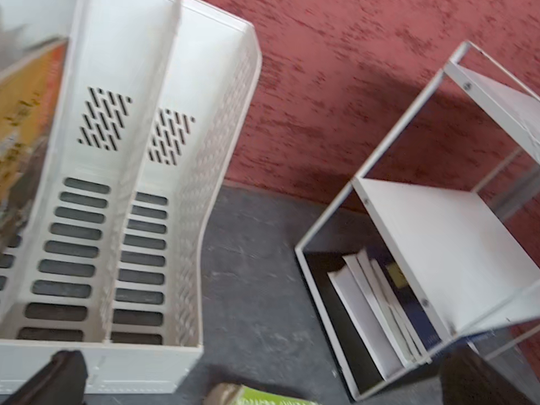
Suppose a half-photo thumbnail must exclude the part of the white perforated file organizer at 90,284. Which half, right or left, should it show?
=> right
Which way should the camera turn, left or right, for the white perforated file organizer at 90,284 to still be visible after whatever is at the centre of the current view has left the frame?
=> left
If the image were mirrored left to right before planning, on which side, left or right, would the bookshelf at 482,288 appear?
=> left
